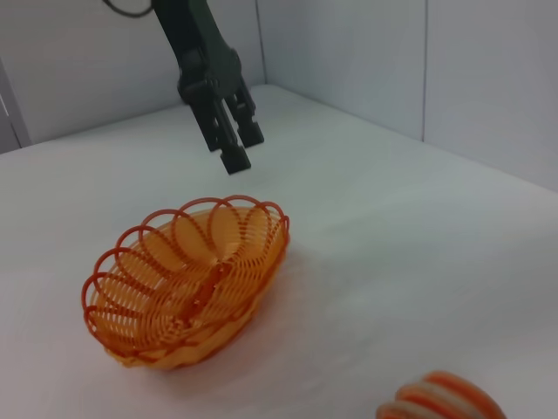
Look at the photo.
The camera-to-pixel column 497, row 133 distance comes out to 523 mm.
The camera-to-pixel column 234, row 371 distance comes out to 341 mm.
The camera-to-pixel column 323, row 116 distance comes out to 750 mm.
